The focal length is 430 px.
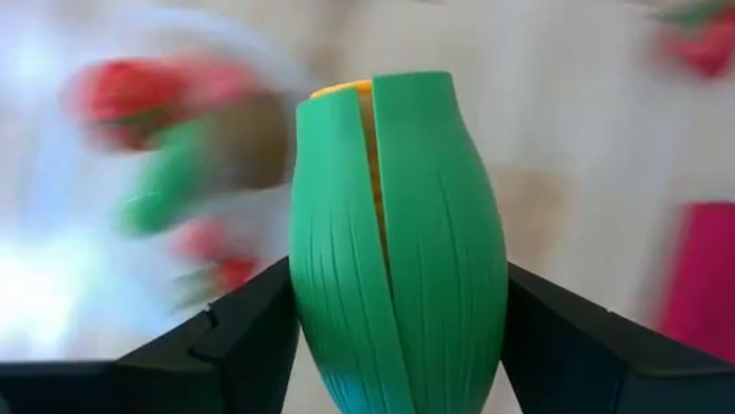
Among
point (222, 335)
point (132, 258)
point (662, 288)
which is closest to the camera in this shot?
point (222, 335)

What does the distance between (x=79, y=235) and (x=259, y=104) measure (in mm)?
178

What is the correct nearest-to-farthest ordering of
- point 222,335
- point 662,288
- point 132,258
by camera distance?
point 222,335
point 662,288
point 132,258

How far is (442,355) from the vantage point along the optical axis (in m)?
0.078

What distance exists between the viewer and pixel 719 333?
0.222 meters

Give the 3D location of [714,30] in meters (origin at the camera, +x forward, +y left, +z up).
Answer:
(0.234, -0.189, 0.096)

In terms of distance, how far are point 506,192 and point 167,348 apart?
0.222 meters

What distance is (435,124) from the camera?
0.081 meters

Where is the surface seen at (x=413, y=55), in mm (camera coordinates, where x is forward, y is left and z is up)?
(260, -28, 93)

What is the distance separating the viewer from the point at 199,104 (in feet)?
0.809

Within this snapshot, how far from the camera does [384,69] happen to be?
263mm

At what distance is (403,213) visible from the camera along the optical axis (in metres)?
0.076

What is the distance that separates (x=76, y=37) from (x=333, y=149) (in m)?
0.318

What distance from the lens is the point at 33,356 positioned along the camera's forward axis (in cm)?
30.2

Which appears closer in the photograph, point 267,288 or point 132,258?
point 267,288

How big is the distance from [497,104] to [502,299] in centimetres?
19.1

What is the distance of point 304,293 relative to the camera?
0.084 m

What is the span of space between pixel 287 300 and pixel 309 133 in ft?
0.113

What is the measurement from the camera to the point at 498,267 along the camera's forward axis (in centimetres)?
8.4

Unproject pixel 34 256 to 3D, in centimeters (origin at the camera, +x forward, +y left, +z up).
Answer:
(30.2, 24.4, -3.7)

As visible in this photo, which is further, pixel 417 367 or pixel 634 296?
pixel 634 296

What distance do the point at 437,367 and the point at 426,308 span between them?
0.46 inches

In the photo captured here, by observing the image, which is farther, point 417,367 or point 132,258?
point 132,258
